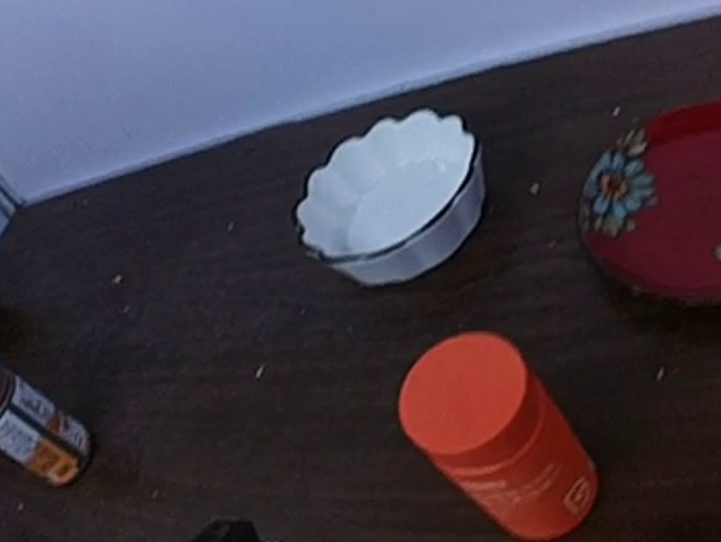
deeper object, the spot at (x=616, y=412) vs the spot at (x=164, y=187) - the spot at (x=164, y=187)
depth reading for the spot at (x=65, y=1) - 67 cm
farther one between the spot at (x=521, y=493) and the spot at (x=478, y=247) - the spot at (x=478, y=247)
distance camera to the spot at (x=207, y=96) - 73 cm
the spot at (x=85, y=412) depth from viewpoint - 55 cm
